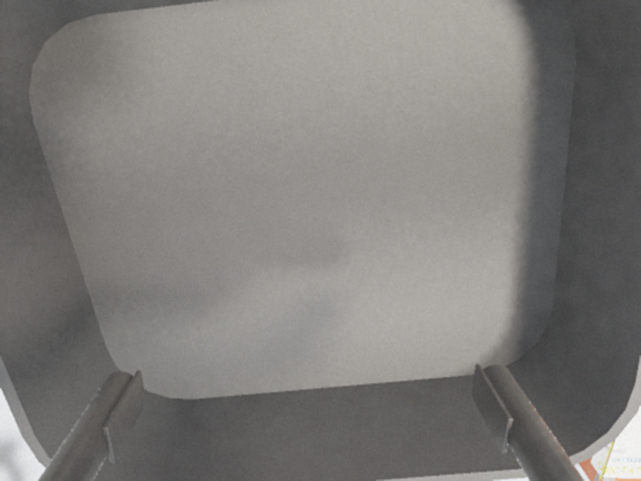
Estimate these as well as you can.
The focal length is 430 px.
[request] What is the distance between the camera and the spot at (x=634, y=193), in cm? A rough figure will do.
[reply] 15 centimeters
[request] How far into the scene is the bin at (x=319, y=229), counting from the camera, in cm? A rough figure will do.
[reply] 20 centimeters
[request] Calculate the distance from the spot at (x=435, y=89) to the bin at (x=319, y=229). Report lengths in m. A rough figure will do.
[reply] 0.08 meters
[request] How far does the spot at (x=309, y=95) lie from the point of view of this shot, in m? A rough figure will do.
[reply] 0.18 meters
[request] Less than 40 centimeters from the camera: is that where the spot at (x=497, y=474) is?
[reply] yes
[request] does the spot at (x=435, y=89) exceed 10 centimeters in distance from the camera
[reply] yes
